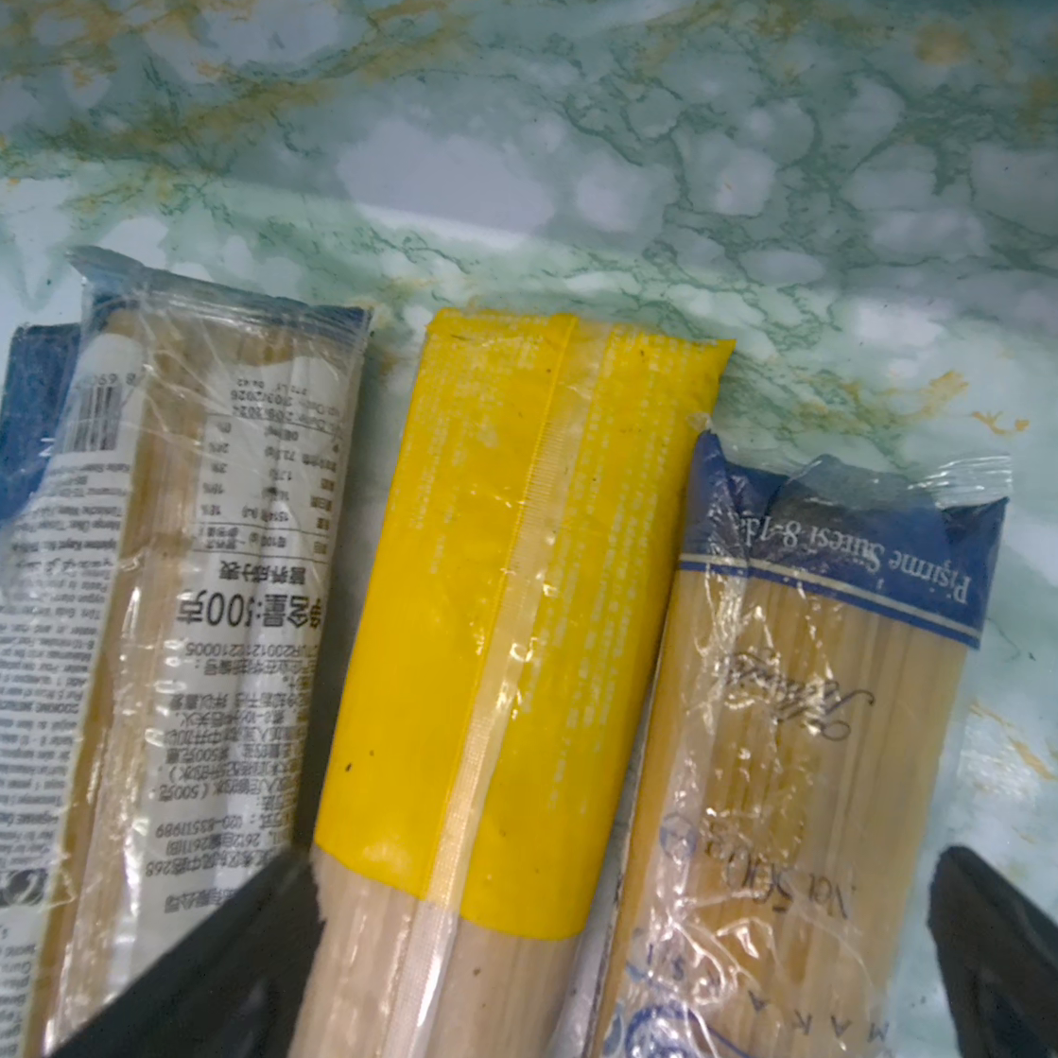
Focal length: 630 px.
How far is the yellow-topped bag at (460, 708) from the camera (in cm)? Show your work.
Physical size: about 7.5 cm
Endpoints: (347, 681), (629, 749)
Size in pixels = sqrt((629 - 347)^2 + (749 - 681)^2) = 290 px
Distance = focal length * physical size / size in pixels = 630 * 7.5 / 290 = 16.3 cm
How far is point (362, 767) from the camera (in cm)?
15.8
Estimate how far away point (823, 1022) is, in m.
0.13
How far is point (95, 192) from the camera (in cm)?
25.1
